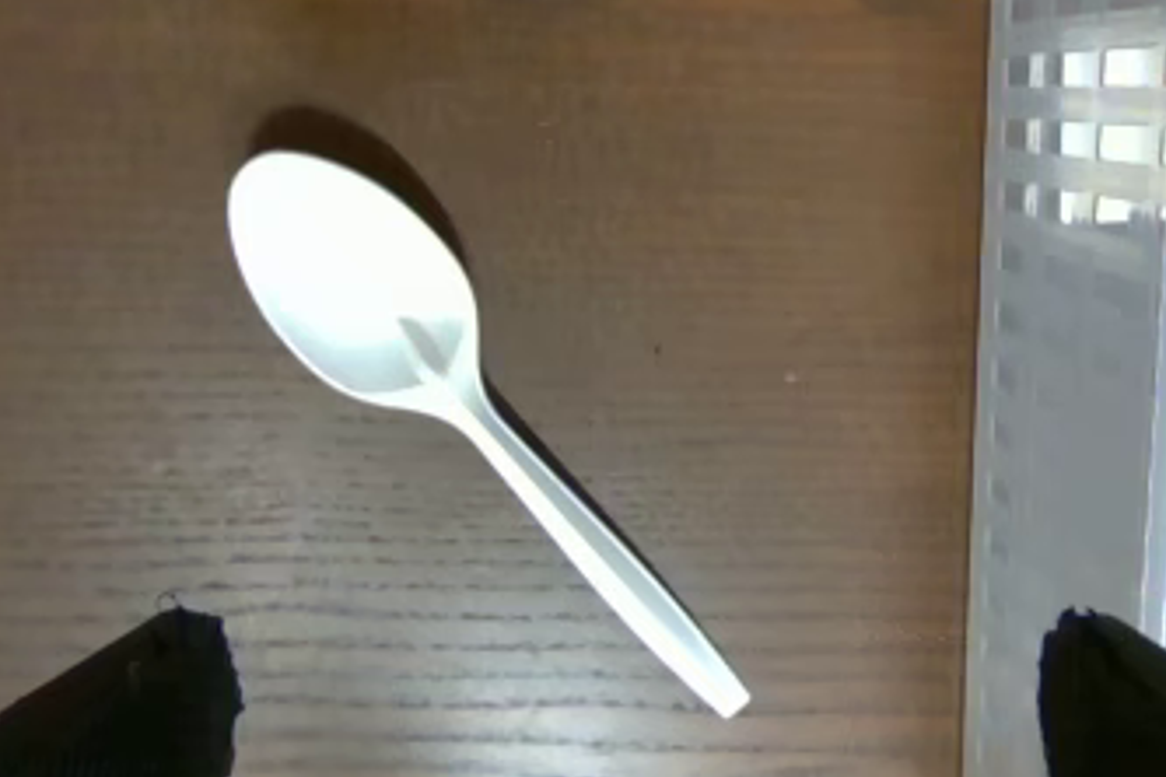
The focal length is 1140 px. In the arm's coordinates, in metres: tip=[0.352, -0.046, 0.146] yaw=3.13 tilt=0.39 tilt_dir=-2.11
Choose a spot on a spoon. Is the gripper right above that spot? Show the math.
Spoon: pixel (355, 274)
Going straight down, the gripper lands at: (477, 343)
Error right in the image ≈ -0.024 m
Error up in the image ≈ 0.016 m
Image right, in the arm's axes = (cos(yaw), sin(yaw)) = (cos(3.13), sin(3.13)) = (-1.000, 0.012)
Image up, in the arm's axes = (-sin(yaw), cos(yaw)) = (-0.012, -1.000)
Move = error right · image right + error up · image up = -0.024 · (-1.000, 0.012) + 0.016 · (-0.012, -1.000) = (0.024, -0.016) m
Target = tip + move = (0.352, -0.046) + (0.024, -0.016) = (0.376, -0.062) m
Length of the move = √(0.024² + (-0.016)²) = 0.029 m
Lined up (within 0.02 m)? 0.029 ≥ 0.02, so no
